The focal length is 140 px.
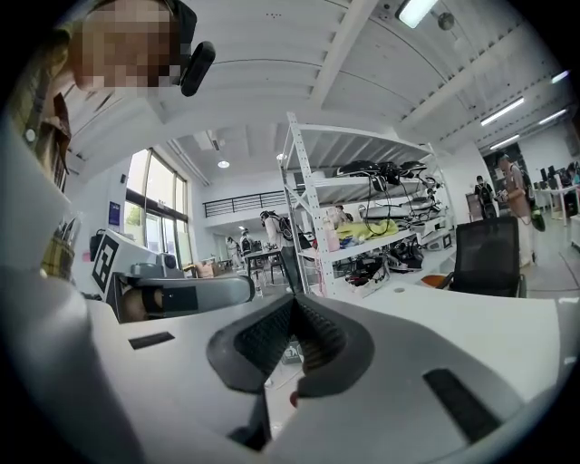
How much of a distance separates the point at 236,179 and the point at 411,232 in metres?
7.49

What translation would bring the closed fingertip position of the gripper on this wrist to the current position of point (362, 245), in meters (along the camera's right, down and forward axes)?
(0.418, 0.055, 0.656)

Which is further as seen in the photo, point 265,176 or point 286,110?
point 265,176

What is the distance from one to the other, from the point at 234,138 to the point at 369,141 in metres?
5.33

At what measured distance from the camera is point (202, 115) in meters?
1.15

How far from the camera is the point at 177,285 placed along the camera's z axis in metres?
0.08

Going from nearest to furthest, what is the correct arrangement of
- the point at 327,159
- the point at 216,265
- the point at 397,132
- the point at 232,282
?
1. the point at 232,282
2. the point at 327,159
3. the point at 397,132
4. the point at 216,265

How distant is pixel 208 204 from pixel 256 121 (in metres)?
6.42

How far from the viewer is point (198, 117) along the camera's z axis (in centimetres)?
113.8

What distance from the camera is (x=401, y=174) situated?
0.96 meters

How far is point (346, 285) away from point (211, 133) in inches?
231.41

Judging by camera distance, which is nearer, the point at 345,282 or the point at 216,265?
the point at 345,282

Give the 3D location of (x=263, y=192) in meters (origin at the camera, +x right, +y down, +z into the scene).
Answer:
(-1.589, -1.790, 6.859)

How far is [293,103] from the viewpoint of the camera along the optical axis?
1388mm

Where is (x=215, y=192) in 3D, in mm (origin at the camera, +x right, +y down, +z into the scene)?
(-4122, -1810, 6471)

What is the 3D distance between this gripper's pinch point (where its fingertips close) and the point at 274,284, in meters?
2.91

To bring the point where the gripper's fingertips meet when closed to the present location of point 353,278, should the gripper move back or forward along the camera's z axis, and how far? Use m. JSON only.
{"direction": "forward", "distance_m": 0.890}

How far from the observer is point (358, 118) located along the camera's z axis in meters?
1.59

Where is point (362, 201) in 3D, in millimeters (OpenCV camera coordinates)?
(821, -304, 1516)

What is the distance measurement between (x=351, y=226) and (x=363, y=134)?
75.6 cm

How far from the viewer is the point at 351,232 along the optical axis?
973 millimetres

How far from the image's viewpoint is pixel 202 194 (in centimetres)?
635.1

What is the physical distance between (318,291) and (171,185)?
640.5cm

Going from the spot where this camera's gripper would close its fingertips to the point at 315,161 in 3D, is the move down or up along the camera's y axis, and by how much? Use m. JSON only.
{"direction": "up", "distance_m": 0.725}

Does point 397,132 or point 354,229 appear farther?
point 397,132

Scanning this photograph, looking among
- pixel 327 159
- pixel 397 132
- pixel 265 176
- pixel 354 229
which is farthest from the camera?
pixel 265 176

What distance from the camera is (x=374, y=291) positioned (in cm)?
83.4
